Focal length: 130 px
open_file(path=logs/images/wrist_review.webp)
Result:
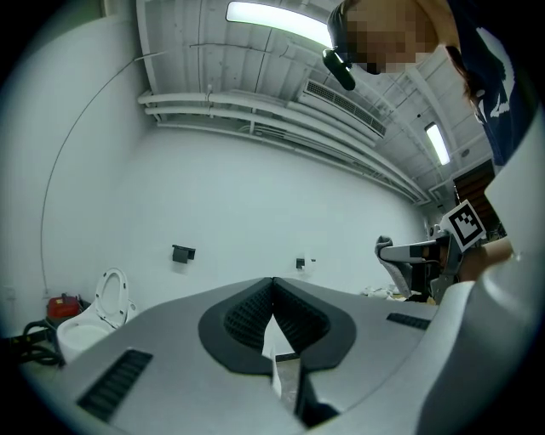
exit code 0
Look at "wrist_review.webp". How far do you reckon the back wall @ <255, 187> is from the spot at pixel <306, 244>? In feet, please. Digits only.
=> 2.9
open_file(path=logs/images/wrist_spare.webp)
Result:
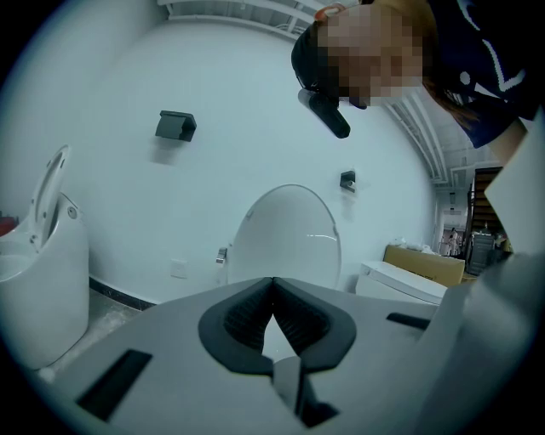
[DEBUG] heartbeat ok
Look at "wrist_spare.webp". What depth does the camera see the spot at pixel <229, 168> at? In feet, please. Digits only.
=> 2.1
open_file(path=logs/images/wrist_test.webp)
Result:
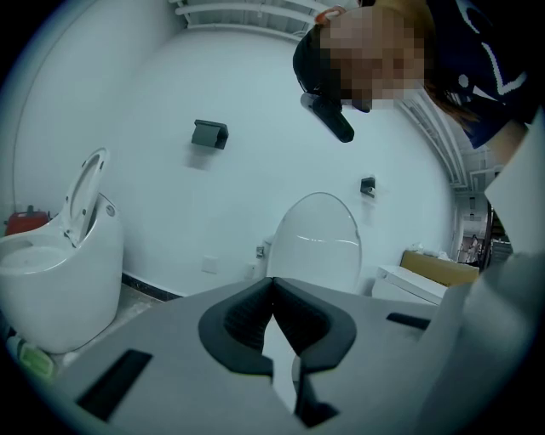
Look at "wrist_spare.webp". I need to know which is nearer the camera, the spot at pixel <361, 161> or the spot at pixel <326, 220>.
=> spot at pixel <326, 220>
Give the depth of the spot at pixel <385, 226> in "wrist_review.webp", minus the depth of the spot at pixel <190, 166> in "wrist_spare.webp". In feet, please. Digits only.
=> 4.7
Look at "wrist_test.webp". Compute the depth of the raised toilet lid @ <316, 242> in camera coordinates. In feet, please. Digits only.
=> 1.4
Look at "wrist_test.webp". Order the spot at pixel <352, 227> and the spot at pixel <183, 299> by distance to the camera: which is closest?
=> spot at pixel <183, 299>
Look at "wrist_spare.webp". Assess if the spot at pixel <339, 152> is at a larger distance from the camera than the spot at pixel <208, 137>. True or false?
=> true
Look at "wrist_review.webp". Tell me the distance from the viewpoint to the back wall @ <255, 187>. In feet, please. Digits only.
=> 4.9
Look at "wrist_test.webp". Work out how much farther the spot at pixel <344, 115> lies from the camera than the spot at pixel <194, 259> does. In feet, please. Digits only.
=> 0.6
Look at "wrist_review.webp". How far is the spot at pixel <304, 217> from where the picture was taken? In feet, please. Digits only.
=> 5.1
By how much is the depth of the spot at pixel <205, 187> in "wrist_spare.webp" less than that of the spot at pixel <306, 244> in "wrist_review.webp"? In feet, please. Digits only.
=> 2.7
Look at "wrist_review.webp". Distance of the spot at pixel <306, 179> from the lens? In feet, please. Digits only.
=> 5.7
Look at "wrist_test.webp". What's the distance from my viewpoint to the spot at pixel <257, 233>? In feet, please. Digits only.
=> 2.4
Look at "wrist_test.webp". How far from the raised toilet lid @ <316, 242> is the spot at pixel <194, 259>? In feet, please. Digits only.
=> 2.2
